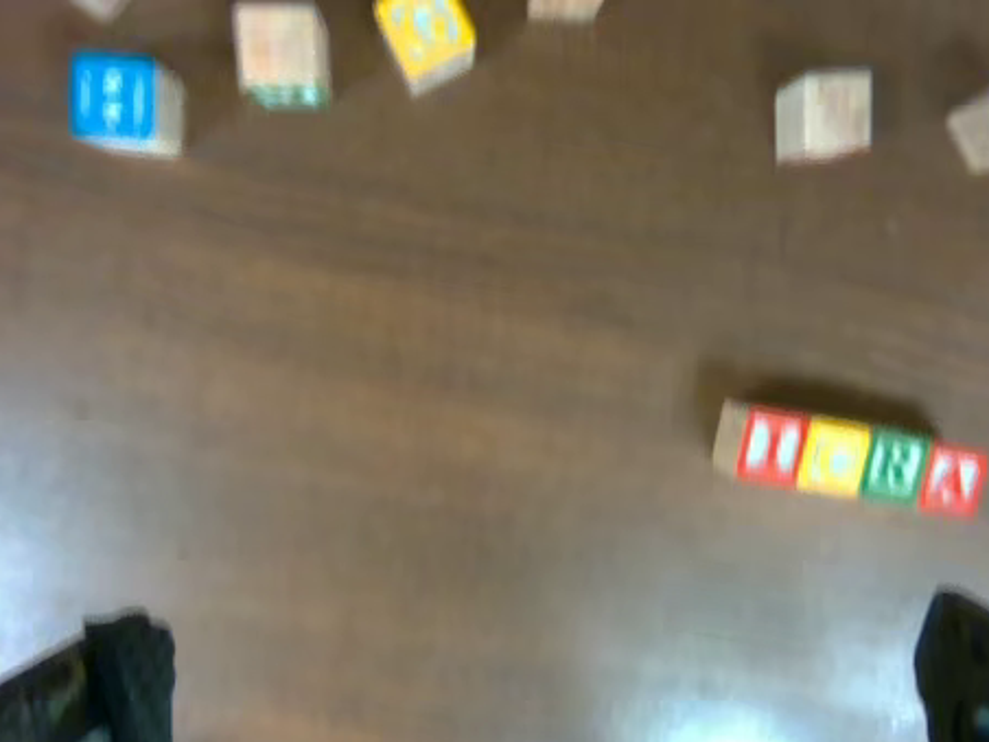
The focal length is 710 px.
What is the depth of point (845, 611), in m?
0.367
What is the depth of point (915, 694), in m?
0.378
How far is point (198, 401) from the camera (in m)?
0.321
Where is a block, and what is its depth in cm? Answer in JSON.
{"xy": [125, 90], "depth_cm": 27.2}
